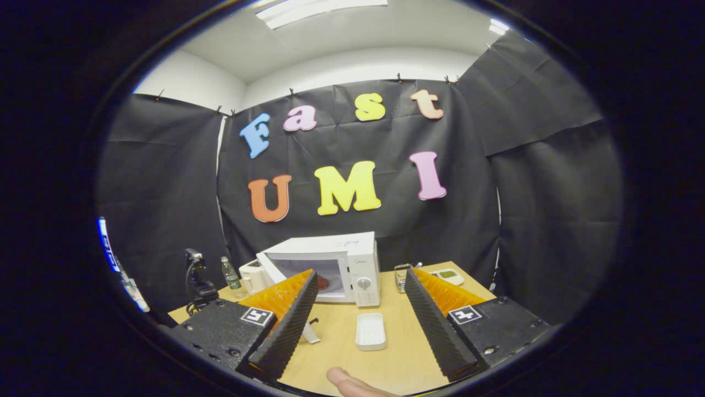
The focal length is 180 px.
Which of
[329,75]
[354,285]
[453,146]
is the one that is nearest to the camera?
[354,285]

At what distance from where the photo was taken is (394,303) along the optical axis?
522 millimetres

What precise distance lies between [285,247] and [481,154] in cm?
120.9

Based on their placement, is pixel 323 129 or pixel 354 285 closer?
pixel 354 285

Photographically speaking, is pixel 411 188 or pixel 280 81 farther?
pixel 280 81

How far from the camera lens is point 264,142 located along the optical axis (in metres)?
1.058

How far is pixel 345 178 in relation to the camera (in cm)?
101.3

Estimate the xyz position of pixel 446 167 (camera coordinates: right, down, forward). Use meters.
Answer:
(0.533, -0.219, 0.911)

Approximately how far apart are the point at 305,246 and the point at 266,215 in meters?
0.525

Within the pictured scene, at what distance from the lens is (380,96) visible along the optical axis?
1023mm

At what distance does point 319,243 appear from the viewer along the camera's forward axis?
67.4 cm

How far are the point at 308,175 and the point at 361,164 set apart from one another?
32.3 cm

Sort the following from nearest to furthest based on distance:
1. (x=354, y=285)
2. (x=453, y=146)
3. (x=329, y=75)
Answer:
(x=354, y=285), (x=453, y=146), (x=329, y=75)

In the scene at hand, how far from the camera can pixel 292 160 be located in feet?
3.393

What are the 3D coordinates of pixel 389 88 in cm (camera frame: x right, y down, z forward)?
(25.7, -93.1, 102.4)

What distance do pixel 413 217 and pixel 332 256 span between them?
562mm

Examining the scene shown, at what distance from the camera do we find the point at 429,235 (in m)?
0.919

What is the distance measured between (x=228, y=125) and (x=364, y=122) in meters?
1.170

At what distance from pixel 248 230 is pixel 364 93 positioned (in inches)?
52.89

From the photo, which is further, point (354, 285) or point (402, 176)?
point (402, 176)

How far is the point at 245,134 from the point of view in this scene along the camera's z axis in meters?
1.085

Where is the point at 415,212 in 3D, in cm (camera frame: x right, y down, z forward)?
(33.3, 6.7, 93.2)

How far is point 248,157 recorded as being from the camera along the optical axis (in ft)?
3.481
